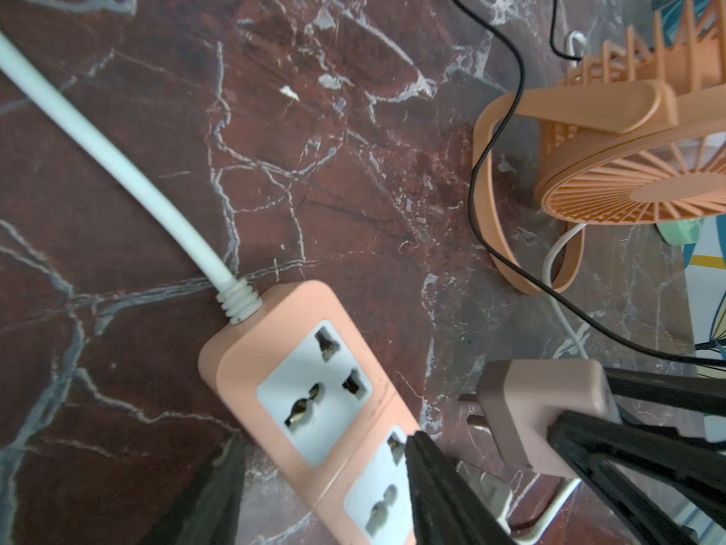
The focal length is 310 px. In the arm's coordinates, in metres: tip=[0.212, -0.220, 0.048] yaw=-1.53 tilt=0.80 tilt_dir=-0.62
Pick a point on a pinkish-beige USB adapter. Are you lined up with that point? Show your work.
Pinkish-beige USB adapter: pixel (543, 405)
Where the gripper would land if lowered vertically: (312, 436)
Offset right in the image ≈ 0.089 m
Offset up in the image ≈ 0.003 m
Image right, in the arm's axes = (cos(yaw), sin(yaw)) = (cos(-1.53), sin(-1.53)) = (0.041, -0.999)
Image up, in the arm's axes = (-sin(yaw), cos(yaw)) = (0.999, 0.041)
Move = offset right × image right + offset up × image up = 0.089 × (0.041, -0.999) + 0.003 × (0.999, 0.041) = (0.007, -0.089) m
New position = tip + move = (0.212, -0.220) + (0.007, -0.089) = (0.219, -0.309) m
Length of the move = √(0.007² + (-0.089)²) = 0.089 m
Lined up (within 0.02 m)? 0.089 ≥ 0.02, so no
